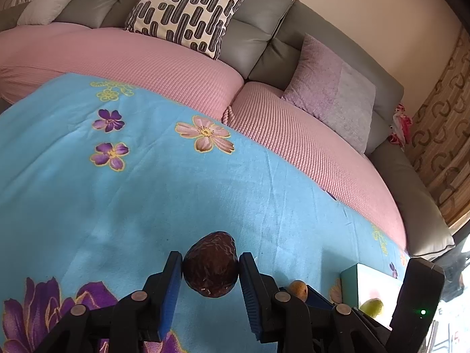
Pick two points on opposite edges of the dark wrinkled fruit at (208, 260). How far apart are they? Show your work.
True size ≈ 3.7 cm
Edge pixels: (205, 236), (215, 297)
Size in pixels = √((215 - 205)² + (297 - 236)²) = 62 px
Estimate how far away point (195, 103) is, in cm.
37.7
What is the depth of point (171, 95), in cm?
35.9
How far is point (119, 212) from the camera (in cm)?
17.0
